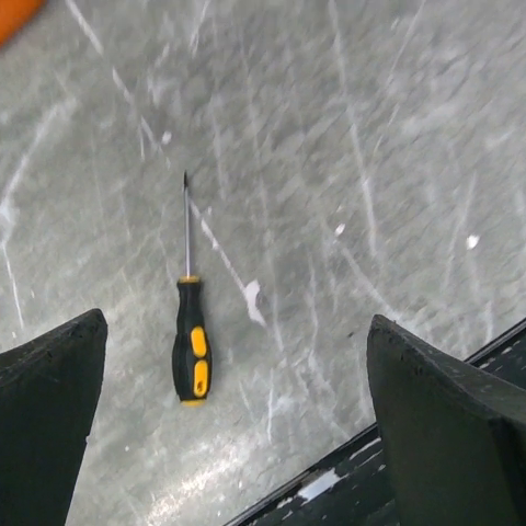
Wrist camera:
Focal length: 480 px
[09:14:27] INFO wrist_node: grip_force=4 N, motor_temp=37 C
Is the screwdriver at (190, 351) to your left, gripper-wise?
yes

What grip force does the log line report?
The log line reports a grip force of 4 N.

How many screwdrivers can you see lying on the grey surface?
There is one screwdriver on the surface.

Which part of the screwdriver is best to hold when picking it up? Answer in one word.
Handle

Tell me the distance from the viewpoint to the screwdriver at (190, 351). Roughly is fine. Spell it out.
twelve inches

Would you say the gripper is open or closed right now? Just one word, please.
Open

